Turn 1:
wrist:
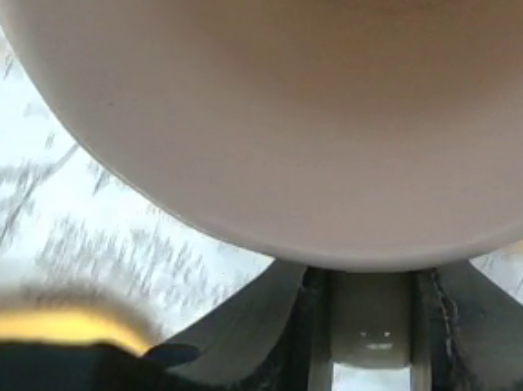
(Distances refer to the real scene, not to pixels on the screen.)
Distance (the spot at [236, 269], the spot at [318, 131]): 178 mm
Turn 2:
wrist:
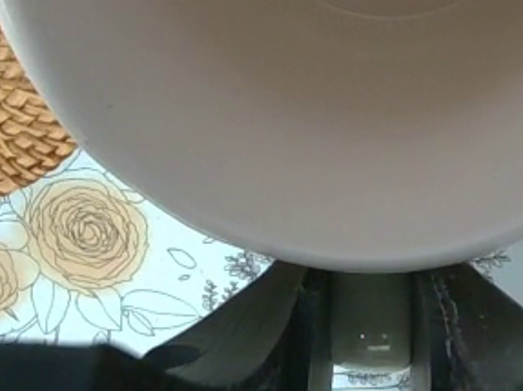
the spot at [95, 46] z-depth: 102 mm
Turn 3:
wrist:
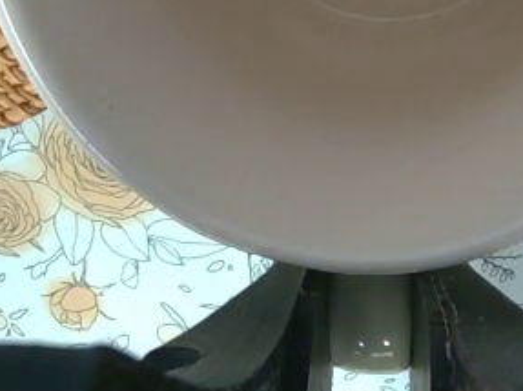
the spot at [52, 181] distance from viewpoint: 229 mm
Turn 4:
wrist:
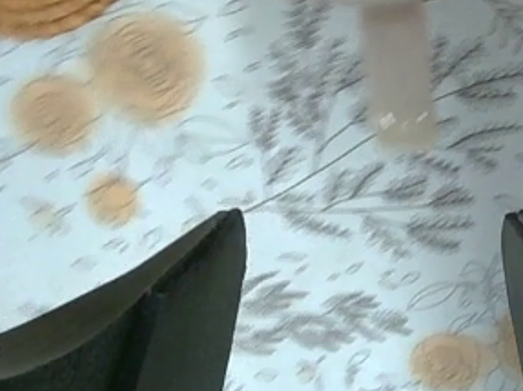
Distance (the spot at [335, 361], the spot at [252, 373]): 35 mm
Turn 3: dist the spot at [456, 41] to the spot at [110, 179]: 123 mm
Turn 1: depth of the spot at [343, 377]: 298 mm
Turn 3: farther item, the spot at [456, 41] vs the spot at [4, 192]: The spot at [4, 192]
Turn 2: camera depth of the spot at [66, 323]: 250 mm
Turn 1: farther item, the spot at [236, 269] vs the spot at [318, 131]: The spot at [236, 269]
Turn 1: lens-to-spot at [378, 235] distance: 97 mm
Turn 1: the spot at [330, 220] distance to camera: 100 mm
